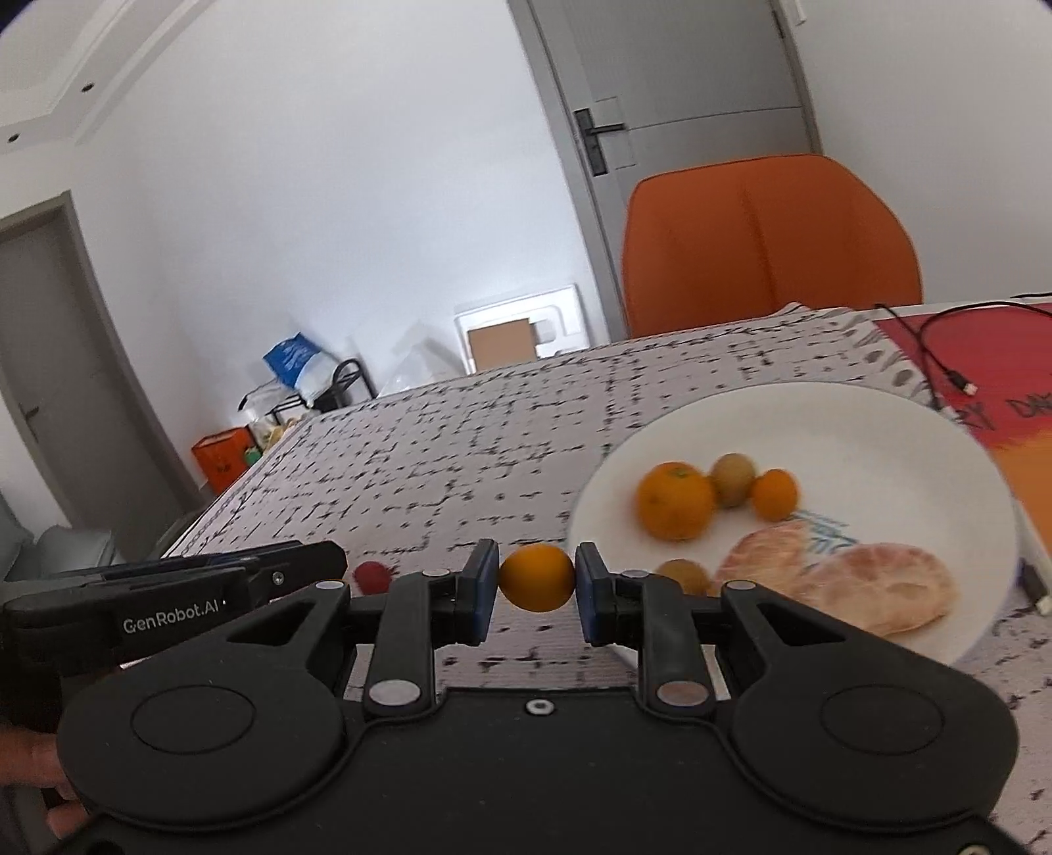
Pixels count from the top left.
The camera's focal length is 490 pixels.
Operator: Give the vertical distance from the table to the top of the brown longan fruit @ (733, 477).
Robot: Roughly 27 mm
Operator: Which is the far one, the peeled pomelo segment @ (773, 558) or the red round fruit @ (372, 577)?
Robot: The red round fruit
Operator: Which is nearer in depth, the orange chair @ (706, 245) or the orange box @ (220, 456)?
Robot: The orange chair
